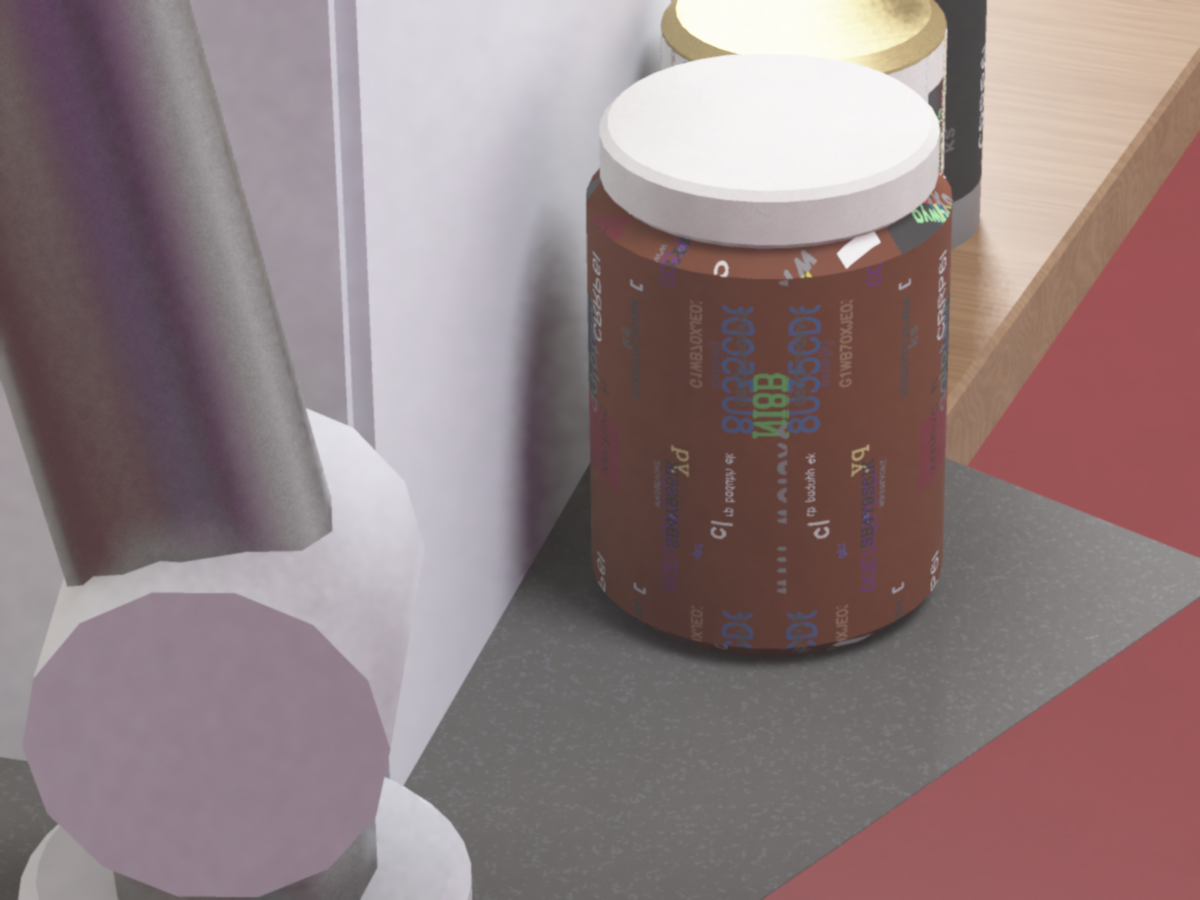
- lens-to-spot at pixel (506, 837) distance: 102.0 cm
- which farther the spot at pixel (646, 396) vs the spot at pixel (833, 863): the spot at pixel (833, 863)
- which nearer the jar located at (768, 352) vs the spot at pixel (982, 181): the jar located at (768, 352)
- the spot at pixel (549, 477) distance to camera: 113.4 cm
